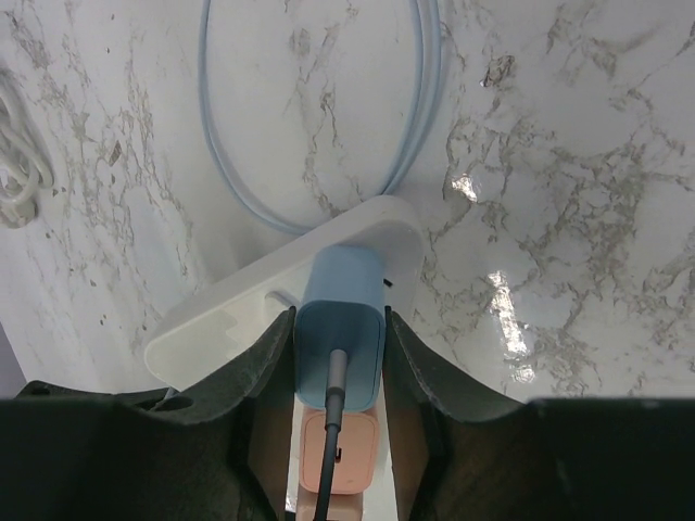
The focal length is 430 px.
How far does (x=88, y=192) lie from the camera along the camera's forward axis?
14.09 inches

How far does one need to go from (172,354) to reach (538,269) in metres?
0.16

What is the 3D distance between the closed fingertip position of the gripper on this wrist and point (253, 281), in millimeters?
47

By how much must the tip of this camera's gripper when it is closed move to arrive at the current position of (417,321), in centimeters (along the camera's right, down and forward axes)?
(3.7, 0.9, 5.8)

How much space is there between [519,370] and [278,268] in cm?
11.3

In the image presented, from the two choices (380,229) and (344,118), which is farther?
(344,118)

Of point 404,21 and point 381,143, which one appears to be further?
point 381,143

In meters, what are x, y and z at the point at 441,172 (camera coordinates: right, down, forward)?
(0.040, -0.038, 0.179)

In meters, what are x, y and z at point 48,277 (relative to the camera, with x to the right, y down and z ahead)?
(-0.328, 0.017, 0.464)

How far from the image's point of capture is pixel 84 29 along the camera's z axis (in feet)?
0.97

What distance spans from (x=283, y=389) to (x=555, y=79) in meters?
0.14

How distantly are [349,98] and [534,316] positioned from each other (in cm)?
12.5

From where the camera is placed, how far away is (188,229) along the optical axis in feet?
0.96

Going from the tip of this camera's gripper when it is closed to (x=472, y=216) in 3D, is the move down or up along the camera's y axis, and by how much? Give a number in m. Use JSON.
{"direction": "up", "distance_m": 0.039}

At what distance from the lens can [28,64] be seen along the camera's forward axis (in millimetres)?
355

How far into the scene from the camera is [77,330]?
0.46 m

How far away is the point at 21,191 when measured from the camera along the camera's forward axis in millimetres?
383

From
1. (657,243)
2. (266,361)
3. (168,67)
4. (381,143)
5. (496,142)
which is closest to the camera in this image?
(266,361)

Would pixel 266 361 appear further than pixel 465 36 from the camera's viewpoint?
No

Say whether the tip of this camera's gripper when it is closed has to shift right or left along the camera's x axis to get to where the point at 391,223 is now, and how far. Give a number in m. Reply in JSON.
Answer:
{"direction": "right", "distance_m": 0.019}

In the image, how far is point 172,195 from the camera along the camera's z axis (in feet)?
0.96

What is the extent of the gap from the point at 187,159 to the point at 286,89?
95mm

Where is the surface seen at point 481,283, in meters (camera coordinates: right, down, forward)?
(0.059, 0.010, 0.183)

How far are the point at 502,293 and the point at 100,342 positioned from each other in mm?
412

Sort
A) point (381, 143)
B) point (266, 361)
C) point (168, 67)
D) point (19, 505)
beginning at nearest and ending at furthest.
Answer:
point (19, 505), point (266, 361), point (381, 143), point (168, 67)

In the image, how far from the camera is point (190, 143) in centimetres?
26.6

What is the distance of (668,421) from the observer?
3.3 cm
